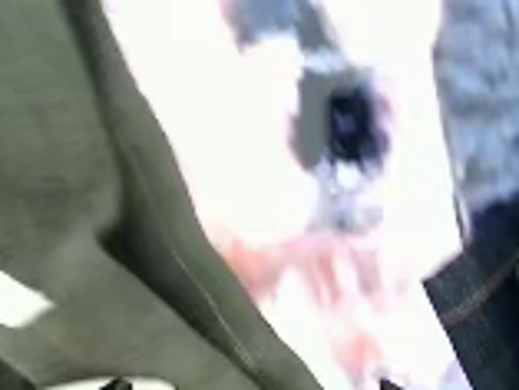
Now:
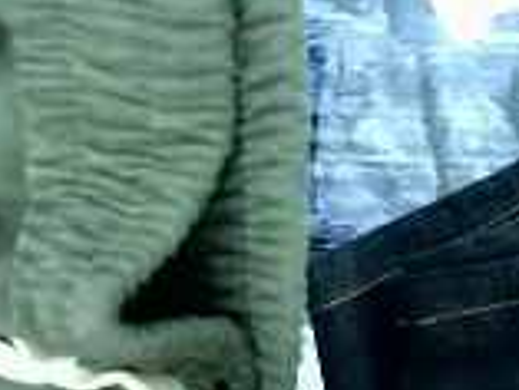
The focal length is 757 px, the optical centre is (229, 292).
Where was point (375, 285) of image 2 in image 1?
[504, 278]
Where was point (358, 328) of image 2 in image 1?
[497, 322]
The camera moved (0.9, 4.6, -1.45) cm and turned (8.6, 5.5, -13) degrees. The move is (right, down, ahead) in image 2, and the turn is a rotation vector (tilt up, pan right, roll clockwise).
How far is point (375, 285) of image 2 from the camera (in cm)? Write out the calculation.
In image 1: (504, 278)
Lens distortion: small
With the camera's turn undone = (504, 278) rotated by (-8.6, -5.5, 13) degrees = (411, 444)
Parallax in y = 444 - 285 = 159 px
Pixels from centre = 444 - 292 = 152 px
Depth = (focal length × move down - pixels from centre × move ahead) / parallax = (757 × 4.6 - 152 × (-1.45)) / 159 = (3482.2 - (-220.4)) / 159 = 3702.6 / 159 = 23.3 cm
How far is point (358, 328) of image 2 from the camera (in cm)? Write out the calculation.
In image 1: (497, 322)
Lens distortion: small
With the camera's turn undone = (497, 322) rotated by (-8.6, -5.5, 13) degrees = (397, 486)
Parallax in y = 486 - 328 = 158 px
Pixels from centre = 486 - 292 = 194 px
Depth = (focal length × move down - pixels from centre × move ahead) / parallax = (757 × 4.6 - 194 × (-1.45)) / 158 = (3482.2 - (-281.3)) / 158 = 3763.5 / 158 = 23.8 cm
